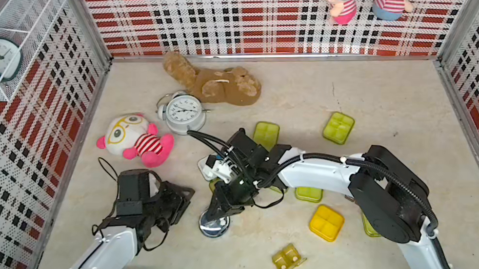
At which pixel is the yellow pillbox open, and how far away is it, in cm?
(326, 223), 86.5 cm
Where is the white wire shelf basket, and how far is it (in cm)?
(3, 59), 66.3 cm
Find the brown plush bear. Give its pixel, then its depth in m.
(233, 86), 1.035 m
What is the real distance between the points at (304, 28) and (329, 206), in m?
0.60
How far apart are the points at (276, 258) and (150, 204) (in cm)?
31.4
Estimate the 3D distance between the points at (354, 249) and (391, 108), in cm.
45.5
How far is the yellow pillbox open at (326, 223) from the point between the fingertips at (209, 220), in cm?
28.3
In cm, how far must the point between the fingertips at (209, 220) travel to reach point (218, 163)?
13.3
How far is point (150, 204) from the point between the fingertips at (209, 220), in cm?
15.3
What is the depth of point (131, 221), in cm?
65.1
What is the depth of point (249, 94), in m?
1.02
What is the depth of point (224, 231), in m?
0.85
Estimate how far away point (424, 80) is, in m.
1.20
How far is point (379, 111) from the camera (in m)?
1.10
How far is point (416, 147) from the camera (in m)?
1.02
